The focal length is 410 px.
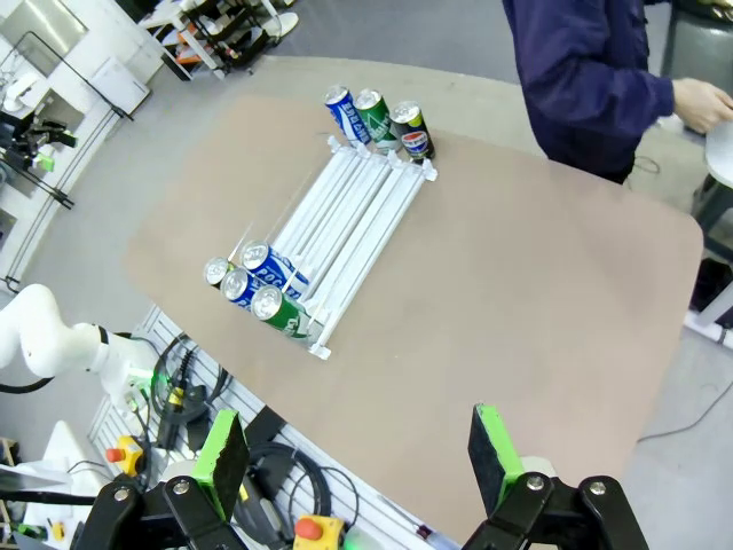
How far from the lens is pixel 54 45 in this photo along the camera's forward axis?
272.6 cm

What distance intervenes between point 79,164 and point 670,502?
5.176 m

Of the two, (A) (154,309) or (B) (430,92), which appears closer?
(A) (154,309)

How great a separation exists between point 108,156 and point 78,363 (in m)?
3.500

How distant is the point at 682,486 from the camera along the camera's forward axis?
1009 mm

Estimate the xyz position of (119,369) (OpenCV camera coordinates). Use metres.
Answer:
(-0.609, 0.206, 0.880)

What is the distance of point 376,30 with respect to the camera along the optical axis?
247.9 cm

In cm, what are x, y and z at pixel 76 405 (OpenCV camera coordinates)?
(-198.0, 81.2, 224.8)

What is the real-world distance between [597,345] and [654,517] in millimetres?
1082

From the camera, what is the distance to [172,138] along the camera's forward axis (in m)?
2.925

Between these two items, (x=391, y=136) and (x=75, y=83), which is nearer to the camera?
(x=391, y=136)

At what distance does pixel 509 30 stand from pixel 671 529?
2.600 metres

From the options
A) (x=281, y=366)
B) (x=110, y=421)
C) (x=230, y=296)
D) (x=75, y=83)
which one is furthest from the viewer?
(x=75, y=83)

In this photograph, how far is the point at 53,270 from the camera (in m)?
3.036

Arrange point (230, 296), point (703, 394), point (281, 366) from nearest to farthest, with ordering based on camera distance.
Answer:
point (230, 296), point (281, 366), point (703, 394)

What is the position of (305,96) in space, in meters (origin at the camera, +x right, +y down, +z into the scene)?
(-0.398, -1.195, 2.438)

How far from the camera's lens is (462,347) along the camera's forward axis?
58.9 centimetres

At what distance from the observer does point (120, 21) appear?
315.8cm

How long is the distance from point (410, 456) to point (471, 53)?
7.374 feet

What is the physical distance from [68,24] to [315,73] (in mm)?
2898

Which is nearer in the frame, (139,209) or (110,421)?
(110,421)

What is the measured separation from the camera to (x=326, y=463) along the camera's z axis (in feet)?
2.446

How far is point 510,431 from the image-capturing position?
0.520 metres
